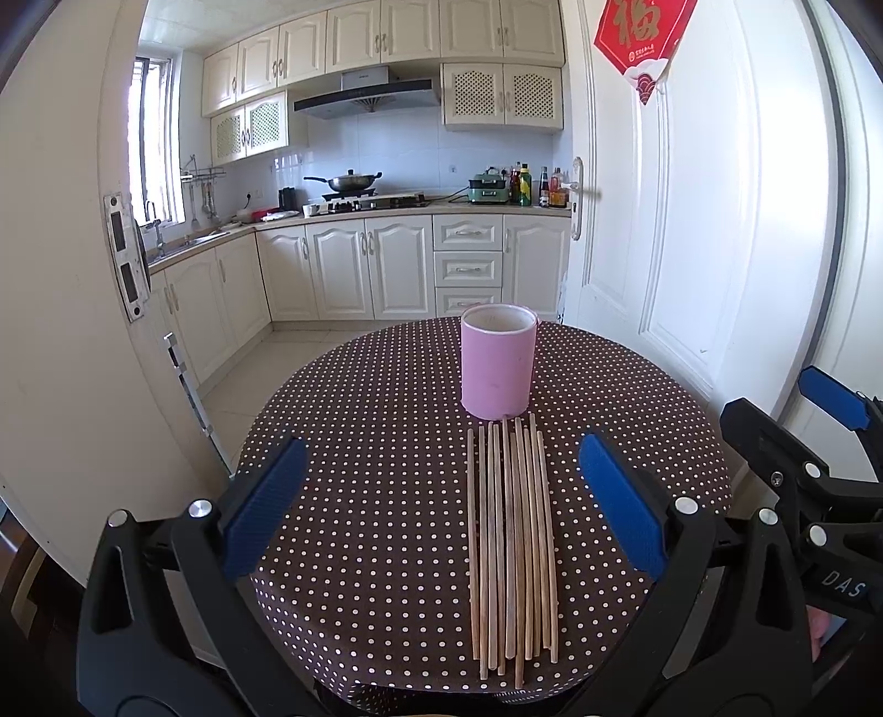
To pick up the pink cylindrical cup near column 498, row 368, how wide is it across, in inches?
Roughly 3.0 inches.
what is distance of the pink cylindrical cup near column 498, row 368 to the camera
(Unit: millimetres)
Roughly 346 millimetres.
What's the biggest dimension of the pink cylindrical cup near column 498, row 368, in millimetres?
Roughly 132 millimetres.
